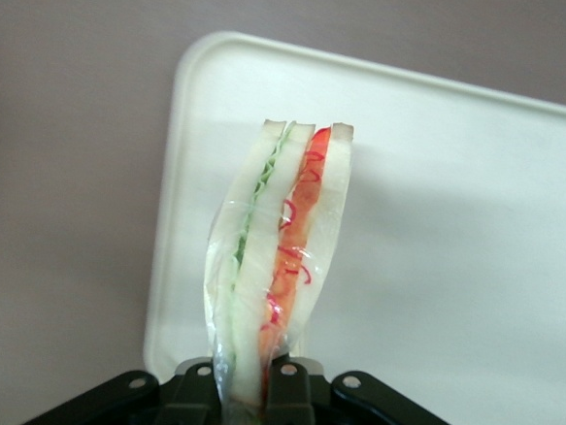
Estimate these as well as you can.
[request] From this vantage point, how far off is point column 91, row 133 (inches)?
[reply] 10.2
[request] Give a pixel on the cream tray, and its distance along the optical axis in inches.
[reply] column 459, row 236, 9.9 inches
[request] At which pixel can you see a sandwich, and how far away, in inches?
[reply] column 277, row 254, 5.0 inches
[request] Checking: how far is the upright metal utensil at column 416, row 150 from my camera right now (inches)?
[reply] No upright metal utensil visible.
